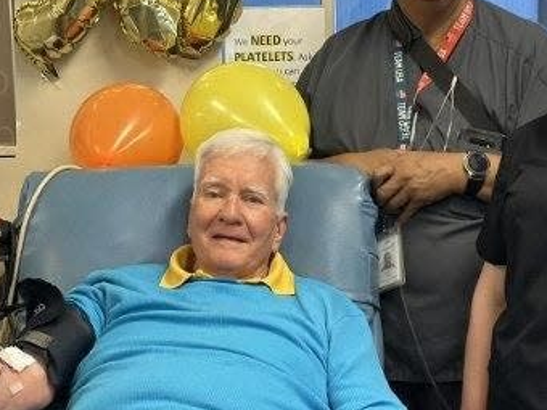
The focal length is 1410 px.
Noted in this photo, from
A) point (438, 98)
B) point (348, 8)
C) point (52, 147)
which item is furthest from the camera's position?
point (348, 8)

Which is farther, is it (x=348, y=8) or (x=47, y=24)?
(x=348, y=8)

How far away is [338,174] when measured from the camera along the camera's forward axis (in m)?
2.56

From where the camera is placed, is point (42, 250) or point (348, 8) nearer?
point (42, 250)

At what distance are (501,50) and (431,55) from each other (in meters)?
0.12

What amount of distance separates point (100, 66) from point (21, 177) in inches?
11.9

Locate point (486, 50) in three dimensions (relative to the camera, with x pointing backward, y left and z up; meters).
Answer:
(-2.59, -0.39, 0.28)

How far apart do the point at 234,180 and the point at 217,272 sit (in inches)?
6.3

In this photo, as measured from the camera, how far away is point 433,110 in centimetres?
257

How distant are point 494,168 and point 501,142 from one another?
0.06 meters

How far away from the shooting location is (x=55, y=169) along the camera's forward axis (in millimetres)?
2779

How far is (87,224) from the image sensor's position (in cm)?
260

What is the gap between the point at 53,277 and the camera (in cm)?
259

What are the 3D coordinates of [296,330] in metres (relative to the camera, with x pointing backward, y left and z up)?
(-2.34, -0.04, -0.20)

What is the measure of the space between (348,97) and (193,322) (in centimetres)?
58

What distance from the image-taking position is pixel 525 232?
2.18 metres

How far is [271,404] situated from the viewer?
87.7 inches

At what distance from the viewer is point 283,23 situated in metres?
3.44

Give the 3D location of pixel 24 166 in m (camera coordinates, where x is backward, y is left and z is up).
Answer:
(-3.10, 0.55, 0.08)

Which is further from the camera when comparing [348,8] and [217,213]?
[348,8]

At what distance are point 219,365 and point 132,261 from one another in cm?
38

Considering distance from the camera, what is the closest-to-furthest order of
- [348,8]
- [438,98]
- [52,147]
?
[438,98] → [52,147] → [348,8]

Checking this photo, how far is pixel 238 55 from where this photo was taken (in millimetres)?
3439
